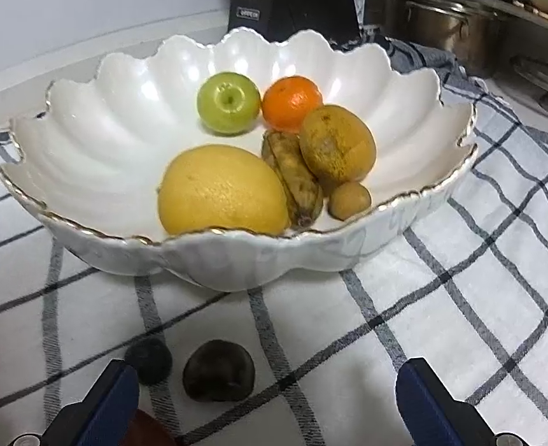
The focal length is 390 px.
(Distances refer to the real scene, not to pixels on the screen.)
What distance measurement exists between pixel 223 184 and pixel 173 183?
0.083ft

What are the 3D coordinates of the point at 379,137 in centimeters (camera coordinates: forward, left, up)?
(28.1, -7.8, 6.4)

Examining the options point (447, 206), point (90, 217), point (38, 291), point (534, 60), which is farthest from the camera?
point (534, 60)

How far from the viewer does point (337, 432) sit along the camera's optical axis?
13.9cm

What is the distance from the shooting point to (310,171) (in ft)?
0.714

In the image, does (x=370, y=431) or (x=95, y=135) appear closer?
(x=370, y=431)

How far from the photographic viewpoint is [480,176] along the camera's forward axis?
0.281 m

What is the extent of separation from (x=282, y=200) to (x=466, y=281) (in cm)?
11.4

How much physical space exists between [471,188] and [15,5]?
19.07 inches

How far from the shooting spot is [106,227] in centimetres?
21.2

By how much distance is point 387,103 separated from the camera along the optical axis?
287mm

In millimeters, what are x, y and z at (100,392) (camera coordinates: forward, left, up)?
(87, 45, -43)

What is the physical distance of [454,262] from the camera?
0.696ft

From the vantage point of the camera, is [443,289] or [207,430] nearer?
[207,430]

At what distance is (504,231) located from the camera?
23.3cm

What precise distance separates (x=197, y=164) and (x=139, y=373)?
97mm

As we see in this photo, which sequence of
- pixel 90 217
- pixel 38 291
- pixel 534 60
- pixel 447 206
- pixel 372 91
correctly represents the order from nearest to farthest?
pixel 38 291 → pixel 90 217 → pixel 447 206 → pixel 372 91 → pixel 534 60

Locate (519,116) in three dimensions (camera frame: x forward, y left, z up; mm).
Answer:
(403, -300, 137)

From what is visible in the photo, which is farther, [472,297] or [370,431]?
[472,297]

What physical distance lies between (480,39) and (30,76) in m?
0.565

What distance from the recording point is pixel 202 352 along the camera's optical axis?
0.486ft

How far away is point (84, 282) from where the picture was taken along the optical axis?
0.197 metres

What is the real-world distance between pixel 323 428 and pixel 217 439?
1.67 inches
